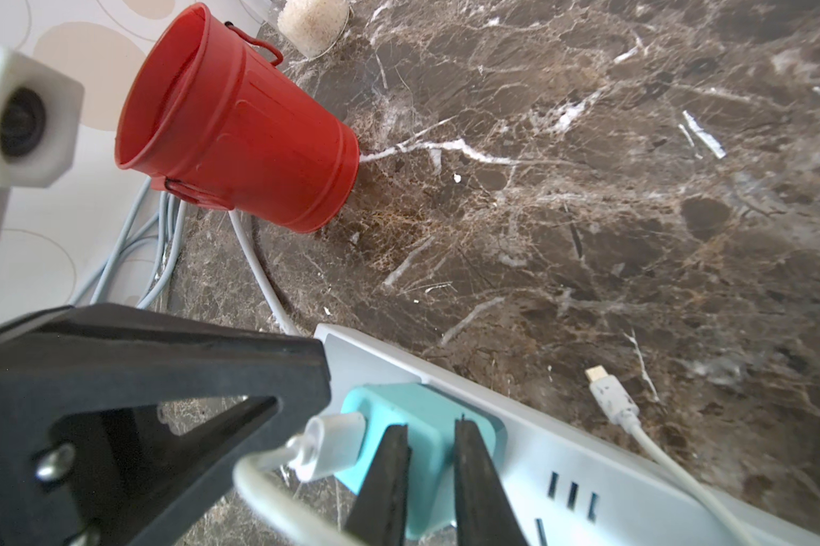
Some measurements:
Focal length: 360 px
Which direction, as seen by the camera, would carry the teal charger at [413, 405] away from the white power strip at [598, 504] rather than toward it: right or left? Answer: left
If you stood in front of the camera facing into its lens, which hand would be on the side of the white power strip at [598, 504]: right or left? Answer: left
